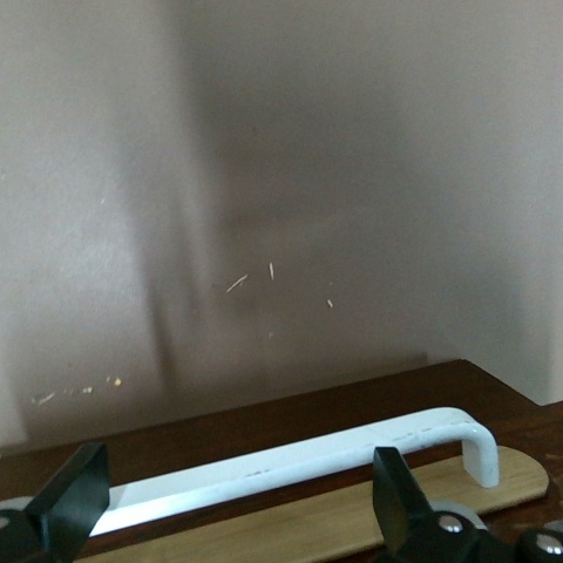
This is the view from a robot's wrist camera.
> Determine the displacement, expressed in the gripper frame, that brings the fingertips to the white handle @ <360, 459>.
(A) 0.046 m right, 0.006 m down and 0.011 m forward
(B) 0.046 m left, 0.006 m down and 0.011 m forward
A
